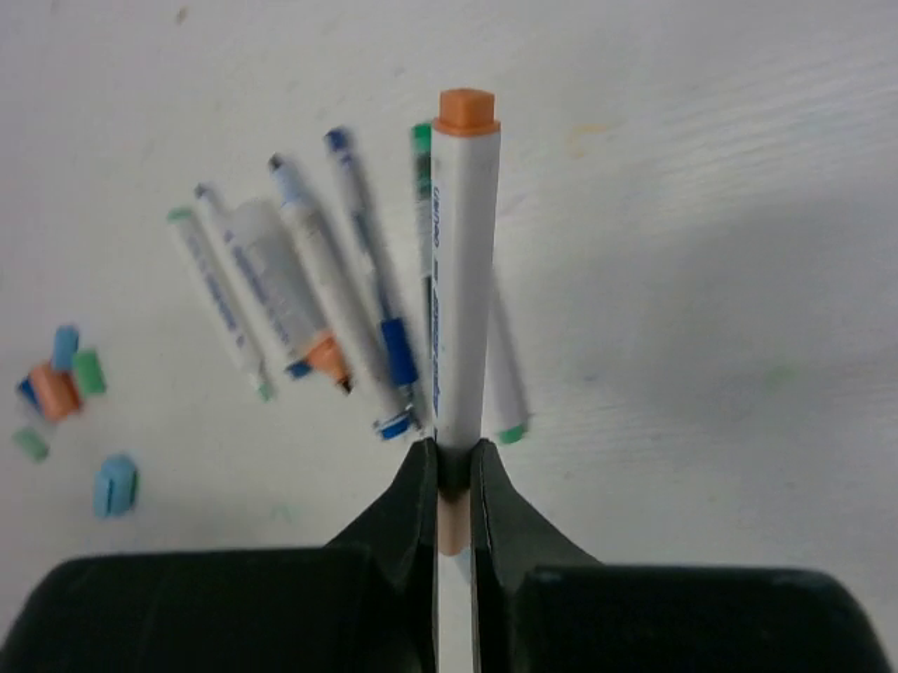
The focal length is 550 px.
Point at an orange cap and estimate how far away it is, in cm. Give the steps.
Pixel: (466, 108)
Edges: (438, 112), (494, 112)
Size in pixels = 494 − 438 = 56 px
Actual size ≈ 1.0 cm
Distance = focal length × actual size / size in pixels = 550 × 1.0 / 56 = 9.8 cm
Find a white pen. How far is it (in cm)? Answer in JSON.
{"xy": [462, 267], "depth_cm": 11.0}
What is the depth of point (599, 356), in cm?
20.4
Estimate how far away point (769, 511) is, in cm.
18.7
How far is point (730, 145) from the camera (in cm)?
16.9
